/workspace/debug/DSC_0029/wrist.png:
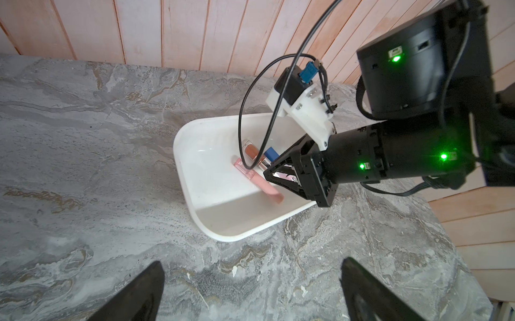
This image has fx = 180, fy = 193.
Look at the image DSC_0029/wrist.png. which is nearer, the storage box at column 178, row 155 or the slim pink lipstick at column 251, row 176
storage box
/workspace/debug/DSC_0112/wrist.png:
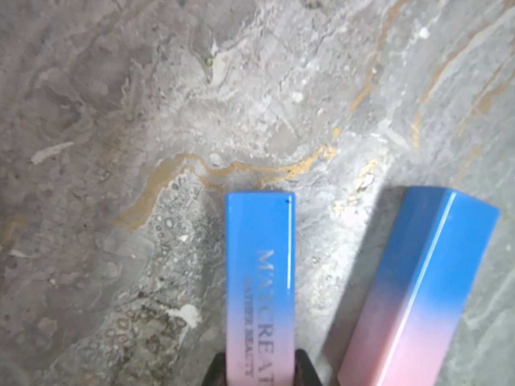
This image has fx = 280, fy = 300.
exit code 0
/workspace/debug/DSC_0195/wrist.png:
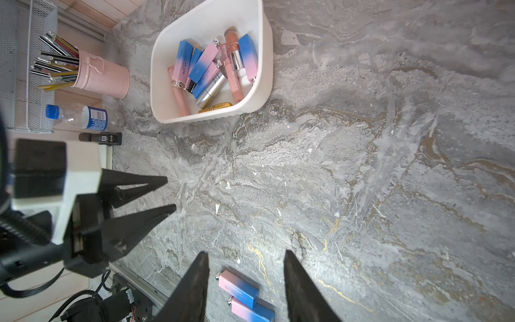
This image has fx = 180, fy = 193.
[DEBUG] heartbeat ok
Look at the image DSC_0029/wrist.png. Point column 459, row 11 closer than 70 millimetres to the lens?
Nope.
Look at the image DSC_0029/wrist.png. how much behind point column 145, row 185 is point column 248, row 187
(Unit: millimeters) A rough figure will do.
59
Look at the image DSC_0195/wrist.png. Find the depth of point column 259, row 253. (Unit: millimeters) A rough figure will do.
297
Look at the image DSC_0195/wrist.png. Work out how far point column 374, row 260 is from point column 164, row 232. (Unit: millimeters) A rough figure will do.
417
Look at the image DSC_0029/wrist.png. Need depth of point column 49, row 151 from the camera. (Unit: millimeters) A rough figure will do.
229
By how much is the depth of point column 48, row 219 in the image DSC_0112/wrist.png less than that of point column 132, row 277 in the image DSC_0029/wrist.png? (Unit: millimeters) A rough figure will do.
123
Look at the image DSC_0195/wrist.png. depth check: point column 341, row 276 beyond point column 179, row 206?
Nope.
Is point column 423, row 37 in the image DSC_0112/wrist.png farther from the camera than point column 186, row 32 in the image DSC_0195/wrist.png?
Nope.
